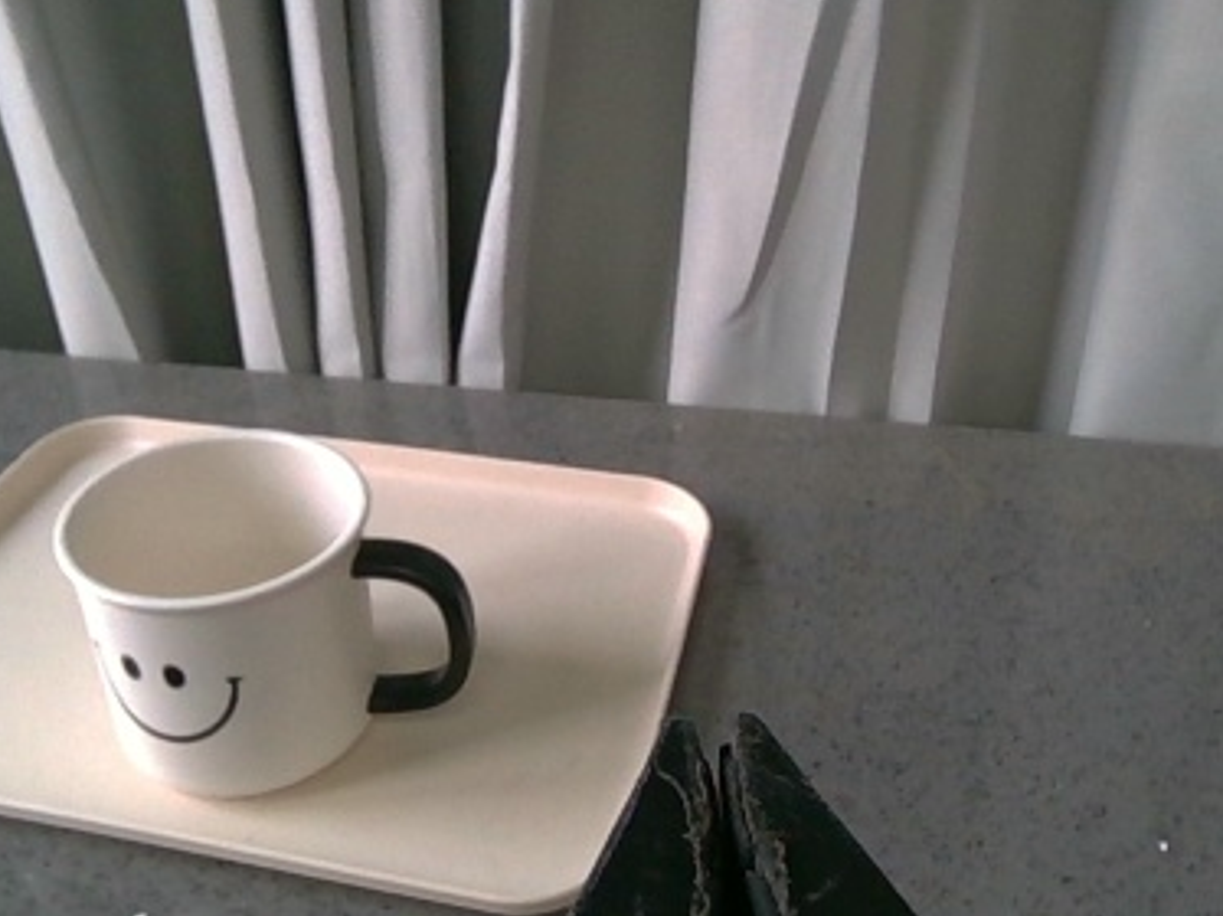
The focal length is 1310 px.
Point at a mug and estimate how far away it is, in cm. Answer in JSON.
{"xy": [210, 554], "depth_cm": 44.9}
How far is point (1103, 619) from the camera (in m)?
0.494
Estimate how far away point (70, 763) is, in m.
0.431
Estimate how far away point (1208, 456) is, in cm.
59.1
